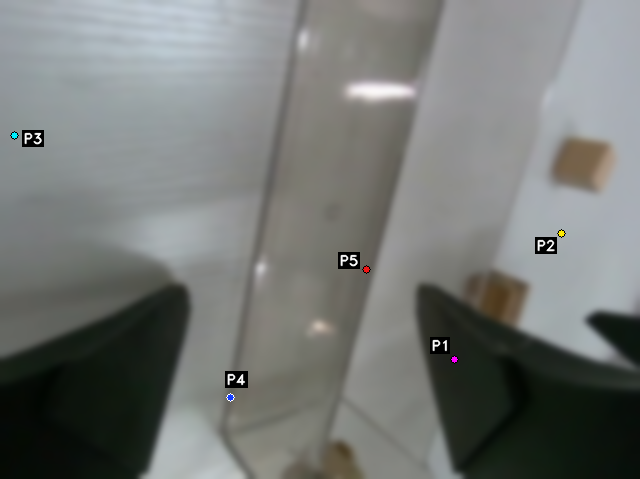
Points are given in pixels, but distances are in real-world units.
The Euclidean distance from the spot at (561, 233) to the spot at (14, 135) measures 41.9 centimeters.
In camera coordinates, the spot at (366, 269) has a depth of 21.9 centimeters.
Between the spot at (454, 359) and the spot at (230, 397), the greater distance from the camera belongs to the spot at (230, 397).
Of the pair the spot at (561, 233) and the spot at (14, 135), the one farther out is the spot at (561, 233).
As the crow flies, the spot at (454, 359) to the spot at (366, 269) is 11.3 centimeters.
